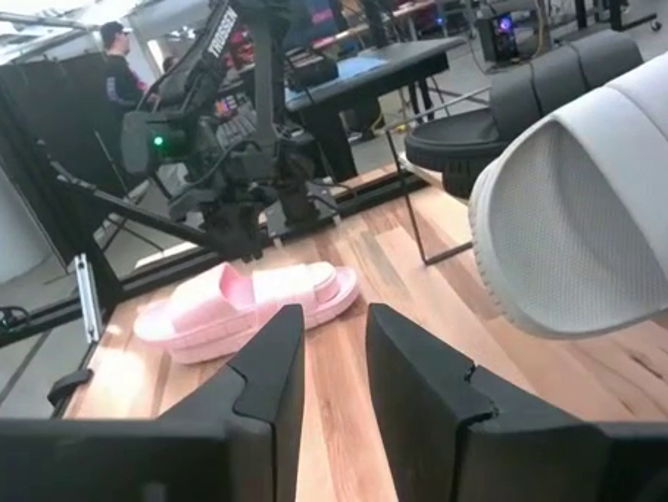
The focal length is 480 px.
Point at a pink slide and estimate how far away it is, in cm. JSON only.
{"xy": [202, 324], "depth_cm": 54.5}
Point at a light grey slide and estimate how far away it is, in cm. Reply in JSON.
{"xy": [614, 214], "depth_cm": 20.1}
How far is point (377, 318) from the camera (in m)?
0.10
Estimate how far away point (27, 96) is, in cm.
385.3
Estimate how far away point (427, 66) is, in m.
1.18
